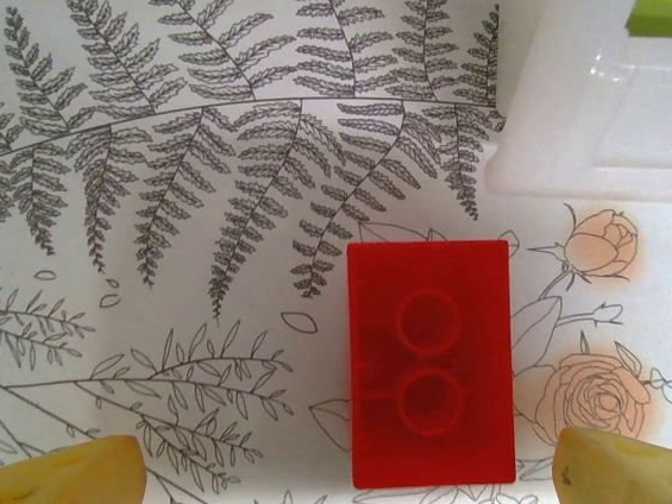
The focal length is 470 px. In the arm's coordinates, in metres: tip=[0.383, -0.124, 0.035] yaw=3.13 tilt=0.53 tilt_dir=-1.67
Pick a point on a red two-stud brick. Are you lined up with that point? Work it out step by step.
Red two-stud brick: pixel (428, 302)
Where the gripper would land: (348, 455)
Error right in the picture ≈ 0.017 m
Error up in the picture ≈ 0.030 m
Picture right, in the arm's axes = (cos(yaw), sin(yaw)) = (cos(3.13), sin(3.13)) = (-1.000, 0.012)
Picture up, in the arm's axes = (-sin(yaw), cos(yaw)) = (-0.012, -1.000)
Move = error right × picture right + error up × picture up = 0.017 × (-1.000, 0.012) + 0.030 × (-0.012, -1.000) = (-0.017, -0.030) m
Target = tip + move = (0.383, -0.124) + (-0.017, -0.030) = (0.366, -0.154) m
Distance to move = √((-0.017)² + (-0.030)²) = 0.034 m
Lined up (within 0.02 m)? 0.034 ≥ 0.02, so no
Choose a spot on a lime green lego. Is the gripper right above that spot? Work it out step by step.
Lime green lego: pixel (657, 18)
Where the gripper would land: (348, 455)
Error right in the picture ≈ 0.065 m
Error up in the picture ≈ 0.089 m
Picture right, in the arm's axes = (cos(yaw), sin(yaw)) = (cos(3.13), sin(3.13)) = (-1.000, 0.012)
Picture up, in the arm's axes = (-sin(yaw), cos(yaw)) = (-0.012, -1.000)
Move = error right × picture right + error up × picture up = 0.065 × (-1.000, 0.012) + 0.089 × (-0.012, -1.000) = (-0.066, -0.088) m
Target = tip + move = (0.383, -0.124) + (-0.066, -0.088) = (0.317, -0.212) m
Distance to move = √((-0.066)² + (-0.088)²) = 0.110 m
Lined up (within 0.02 m)? 0.110 ≥ 0.02, so no
